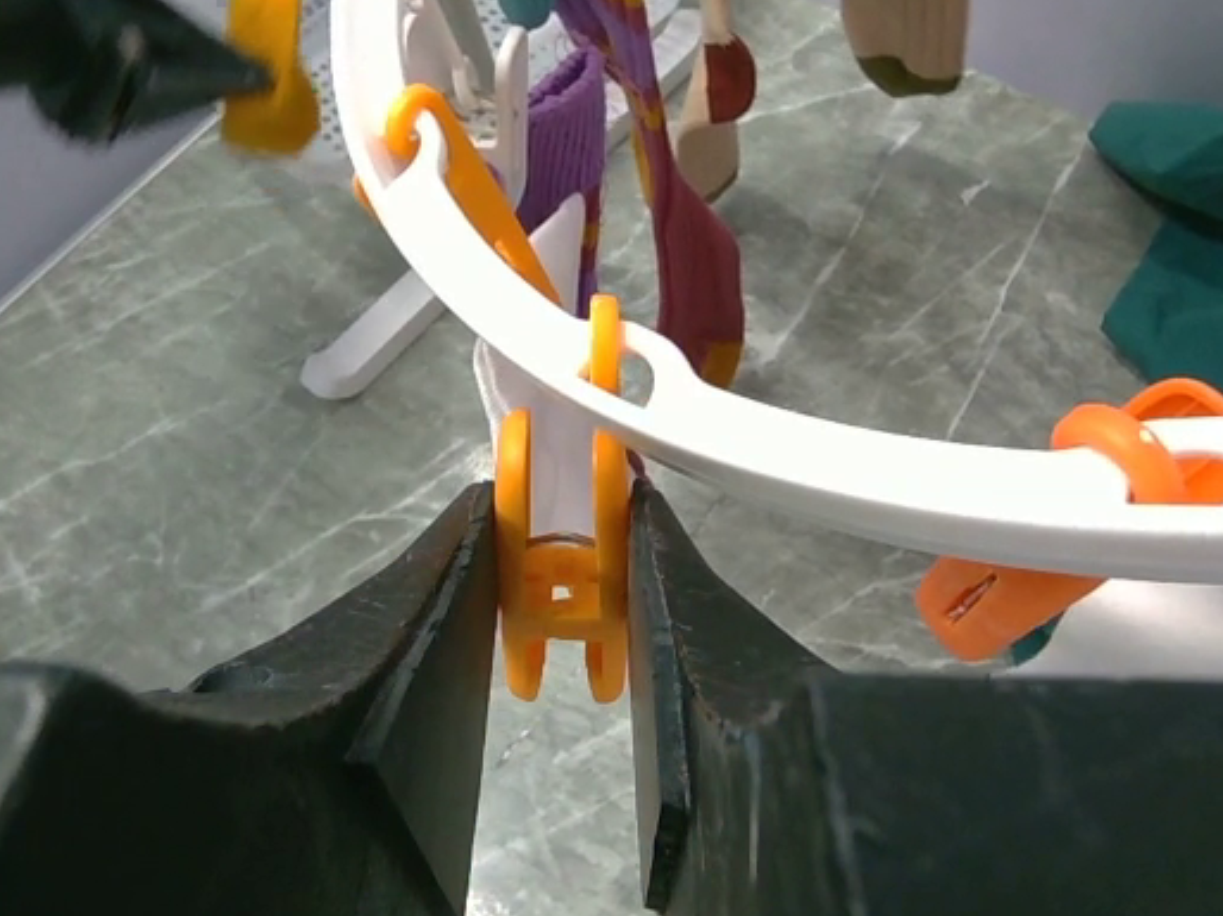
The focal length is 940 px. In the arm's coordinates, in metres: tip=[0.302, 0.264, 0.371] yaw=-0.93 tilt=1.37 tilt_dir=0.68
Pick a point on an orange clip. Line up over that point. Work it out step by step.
Orange clip: pixel (560, 567)
Spot straight below the gripper: (562, 508)
Offset right in the image ≈ 0.003 m
Offset up in the image ≈ -0.013 m
Image right, in the arm's axes = (cos(yaw), sin(yaw)) = (cos(-0.93), sin(-0.93)) = (0.598, -0.802)
Image up, in the arm's axes = (-sin(yaw), cos(yaw)) = (0.802, 0.598)
Move = offset right × image right + offset up × image up = 0.003 × (0.598, -0.802) + (-0.013) × (0.802, 0.598) = (-0.009, -0.010) m
Target = tip + move = (0.302, 0.264) + (-0.009, -0.010) = (0.293, 0.254) m
Length of the move = √((-0.009)² + (-0.010)²) = 0.013 m
Lined up before the move (within 0.02 m)? 0.013 < 0.02, so yes
